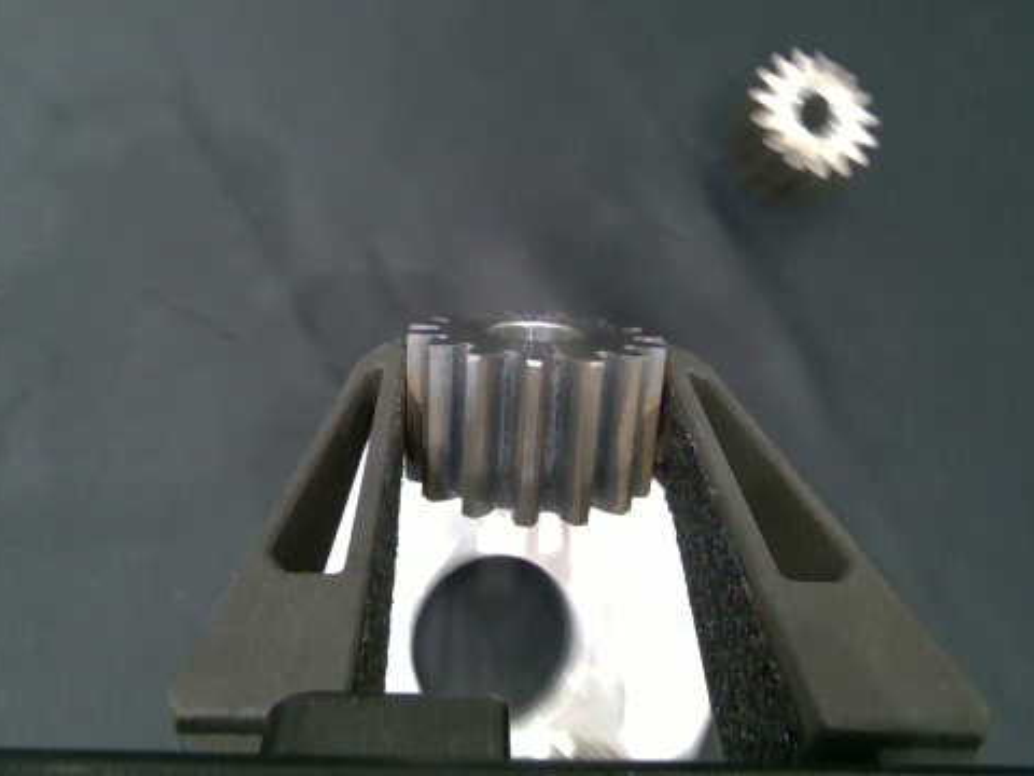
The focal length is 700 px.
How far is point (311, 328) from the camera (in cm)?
21.4
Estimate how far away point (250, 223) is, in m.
0.215
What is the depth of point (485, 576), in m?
0.209
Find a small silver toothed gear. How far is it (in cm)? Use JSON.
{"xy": [535, 389], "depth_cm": 10.1}
